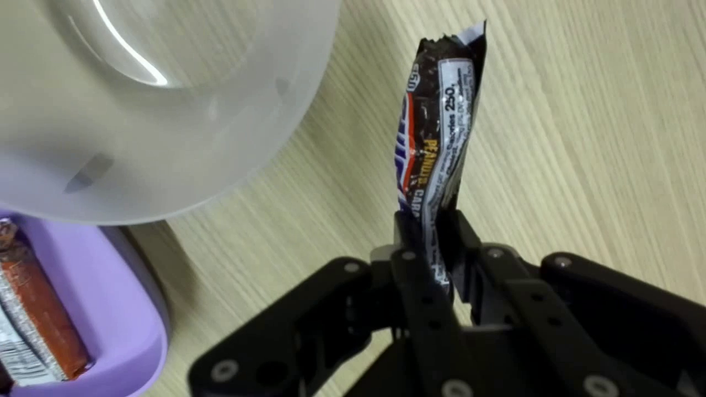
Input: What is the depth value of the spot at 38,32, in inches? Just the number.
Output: 8.8
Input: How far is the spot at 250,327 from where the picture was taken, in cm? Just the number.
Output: 9.4
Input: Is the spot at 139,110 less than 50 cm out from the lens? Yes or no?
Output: yes
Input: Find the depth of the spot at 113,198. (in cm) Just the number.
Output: 18.2
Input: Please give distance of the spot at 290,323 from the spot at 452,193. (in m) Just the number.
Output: 0.088
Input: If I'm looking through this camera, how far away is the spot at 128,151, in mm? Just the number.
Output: 237
